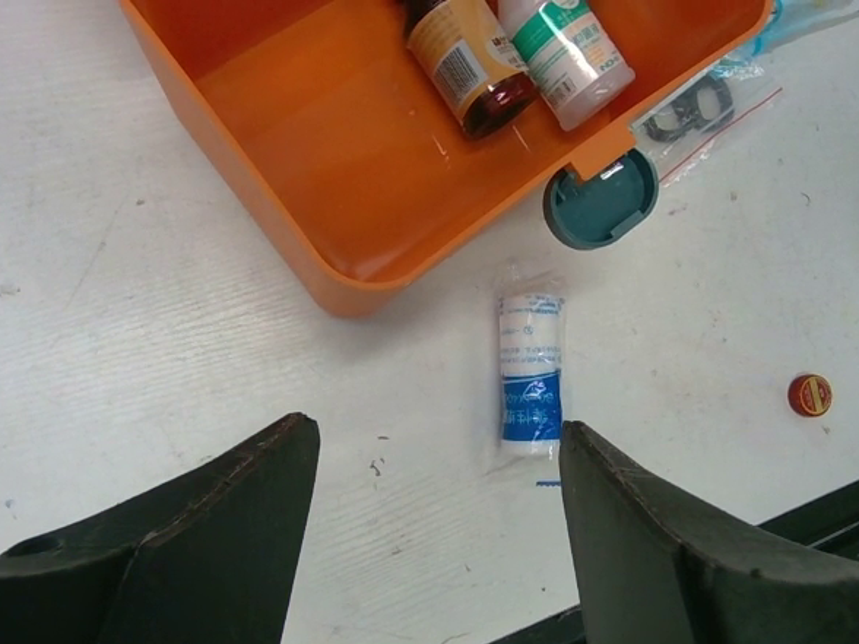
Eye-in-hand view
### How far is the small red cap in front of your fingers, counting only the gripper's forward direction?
~146 mm

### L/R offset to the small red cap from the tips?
Right 219 mm

